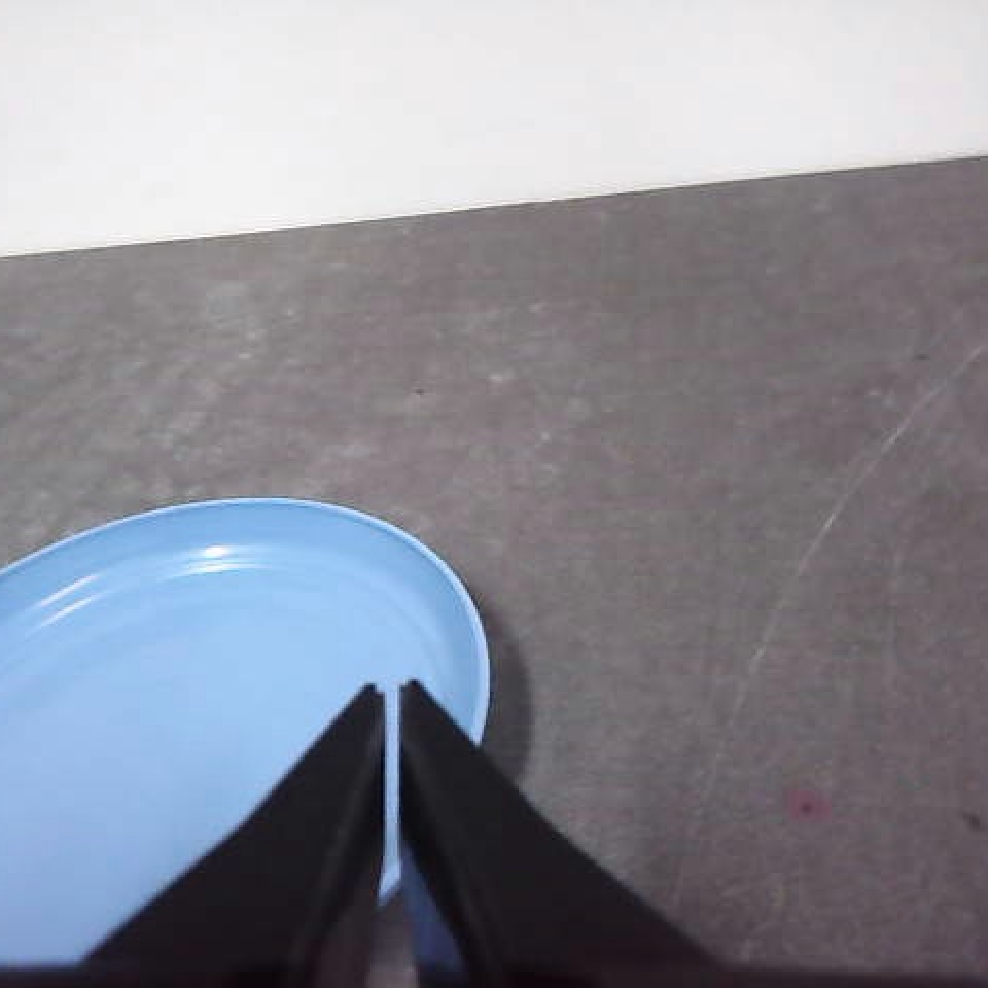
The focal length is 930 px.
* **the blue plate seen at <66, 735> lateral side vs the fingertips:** Left
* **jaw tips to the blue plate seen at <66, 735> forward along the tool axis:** 5.7 in
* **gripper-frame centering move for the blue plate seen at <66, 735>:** Left 4.1 in and down 4.3 in
